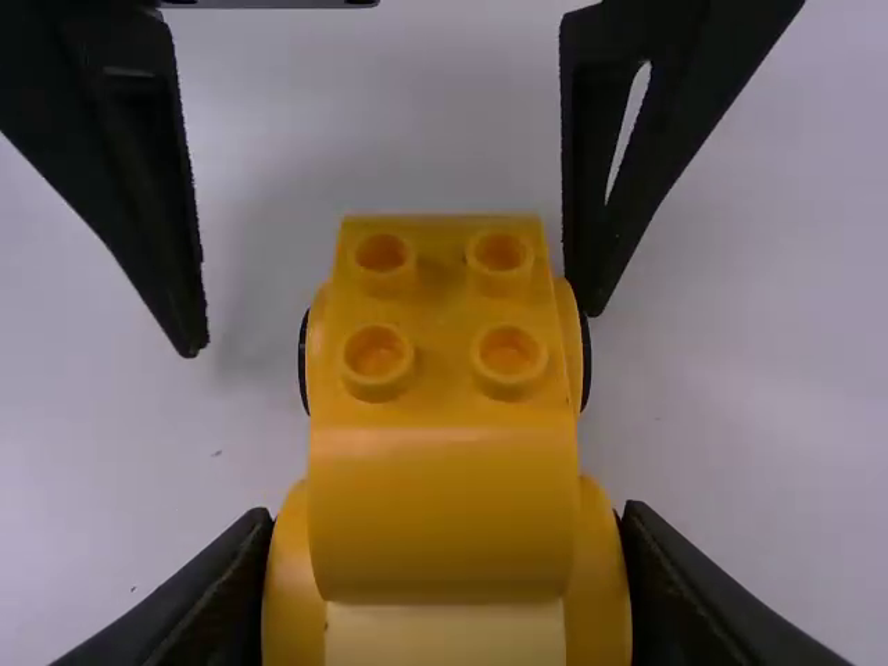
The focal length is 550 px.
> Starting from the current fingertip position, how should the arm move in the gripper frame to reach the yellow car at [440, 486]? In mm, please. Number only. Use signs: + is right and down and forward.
[-1, -27, -17]
